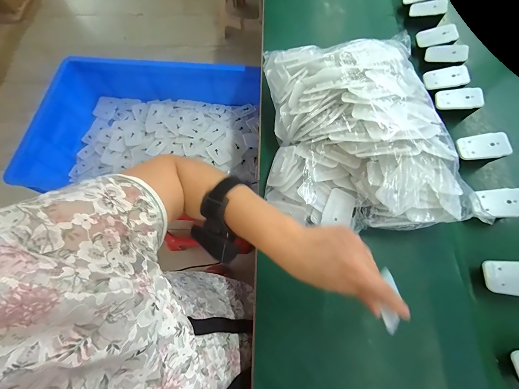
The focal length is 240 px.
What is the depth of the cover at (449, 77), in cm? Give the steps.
Edges: (423, 83), (469, 73)
Actual size ~ 8.6 cm
Size in pixels = sqrt((469 - 423)**2 + (83 - 73)**2) = 47 px
Depth = focal length * actual size / size in pixels = 240 * 8.6 / 47 = 43.9 cm
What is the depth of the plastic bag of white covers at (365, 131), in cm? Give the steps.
Edges: (265, 197), (478, 197)
Actual size ~ 33.3 cm
Size in pixels = 478 - 265 = 213 px
Depth = focal length * actual size / size in pixels = 240 * 33.3 / 213 = 37.5 cm
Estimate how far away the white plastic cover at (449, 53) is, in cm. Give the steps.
Edges: (424, 53), (468, 53)
Actual size ~ 8.5 cm
Size in pixels = 468 - 424 = 44 px
Depth = focal length * actual size / size in pixels = 240 * 8.5 / 44 = 46.4 cm
